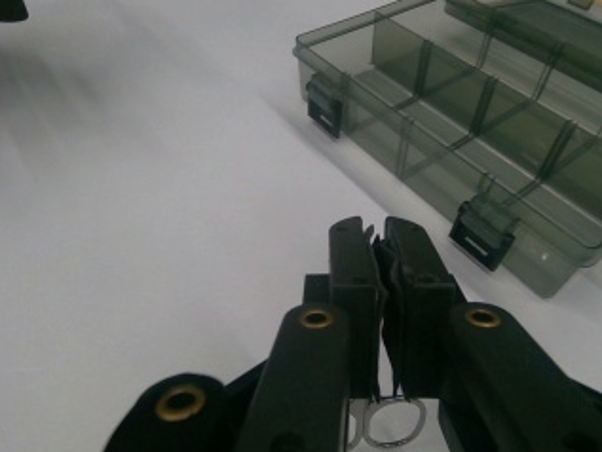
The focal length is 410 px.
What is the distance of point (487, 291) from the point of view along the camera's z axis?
180mm

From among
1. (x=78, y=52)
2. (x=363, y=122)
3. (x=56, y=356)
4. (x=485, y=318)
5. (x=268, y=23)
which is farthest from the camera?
(x=268, y=23)

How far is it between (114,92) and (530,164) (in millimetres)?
266

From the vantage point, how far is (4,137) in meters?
0.26

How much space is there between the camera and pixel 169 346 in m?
0.17

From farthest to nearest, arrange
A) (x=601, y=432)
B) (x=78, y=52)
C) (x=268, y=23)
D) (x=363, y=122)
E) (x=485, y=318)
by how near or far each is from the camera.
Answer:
(x=268, y=23) → (x=78, y=52) → (x=363, y=122) → (x=485, y=318) → (x=601, y=432)

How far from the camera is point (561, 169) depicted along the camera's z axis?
20.2 cm

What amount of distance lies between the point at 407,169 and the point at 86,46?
10.47 inches

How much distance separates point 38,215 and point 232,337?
125 mm

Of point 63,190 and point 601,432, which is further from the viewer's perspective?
point 63,190

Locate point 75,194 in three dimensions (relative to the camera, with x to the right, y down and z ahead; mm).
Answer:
(-118, -17, 228)

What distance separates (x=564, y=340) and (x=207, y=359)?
148 millimetres

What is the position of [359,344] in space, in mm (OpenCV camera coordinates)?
(11, 23, 78)

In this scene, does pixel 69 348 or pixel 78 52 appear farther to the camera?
pixel 78 52

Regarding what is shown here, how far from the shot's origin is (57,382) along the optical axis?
0.17 metres

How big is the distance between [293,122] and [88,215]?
12.6 centimetres

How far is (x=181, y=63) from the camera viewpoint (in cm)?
30.7

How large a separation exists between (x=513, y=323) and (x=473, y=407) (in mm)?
15

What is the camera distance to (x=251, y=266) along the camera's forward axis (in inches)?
7.69

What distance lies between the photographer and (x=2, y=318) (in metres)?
0.18

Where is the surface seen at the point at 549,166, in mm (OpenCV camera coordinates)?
(131, -32, 207)

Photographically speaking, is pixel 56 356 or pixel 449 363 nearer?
pixel 449 363

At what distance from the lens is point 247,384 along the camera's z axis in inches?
2.60
